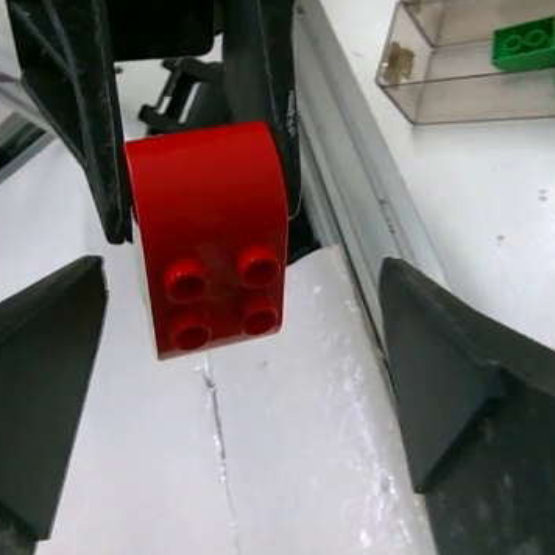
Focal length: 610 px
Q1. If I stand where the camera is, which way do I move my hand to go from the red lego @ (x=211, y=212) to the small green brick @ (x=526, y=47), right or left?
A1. right

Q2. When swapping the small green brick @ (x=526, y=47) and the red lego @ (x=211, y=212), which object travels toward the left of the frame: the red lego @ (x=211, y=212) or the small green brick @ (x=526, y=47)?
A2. the small green brick

